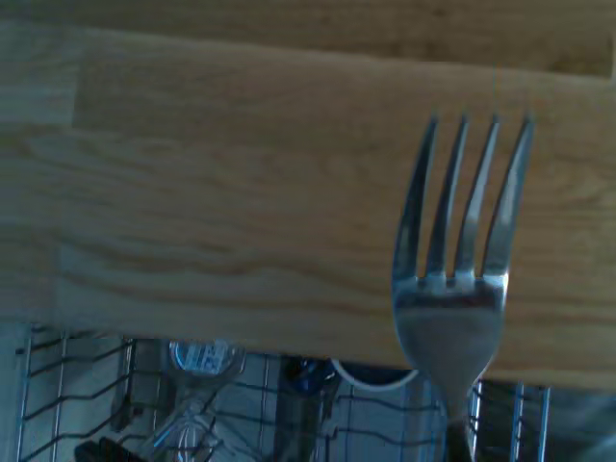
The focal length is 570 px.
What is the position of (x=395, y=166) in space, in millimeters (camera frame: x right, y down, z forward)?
(38, -33, 278)

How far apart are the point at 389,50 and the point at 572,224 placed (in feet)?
0.39

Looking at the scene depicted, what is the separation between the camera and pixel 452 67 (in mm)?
279

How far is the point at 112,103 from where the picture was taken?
28.5cm

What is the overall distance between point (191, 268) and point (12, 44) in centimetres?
14.3

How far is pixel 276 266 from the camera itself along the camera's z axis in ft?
0.91

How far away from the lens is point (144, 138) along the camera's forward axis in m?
0.28

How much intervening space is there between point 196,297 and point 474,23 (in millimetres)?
188

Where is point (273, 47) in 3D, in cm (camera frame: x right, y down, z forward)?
(-2.1, -9.1, 28.3)

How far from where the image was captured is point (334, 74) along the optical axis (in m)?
0.28

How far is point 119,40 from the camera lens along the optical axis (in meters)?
0.29

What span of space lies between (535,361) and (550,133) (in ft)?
0.35

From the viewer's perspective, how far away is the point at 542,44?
0.28 m

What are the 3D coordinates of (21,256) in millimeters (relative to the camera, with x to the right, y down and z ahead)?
(-143, 11, 283)

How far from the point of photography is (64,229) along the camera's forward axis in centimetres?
28.3

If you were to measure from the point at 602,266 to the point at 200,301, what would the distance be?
190mm

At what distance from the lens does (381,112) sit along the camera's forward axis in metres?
0.28

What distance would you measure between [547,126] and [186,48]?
17.8 centimetres
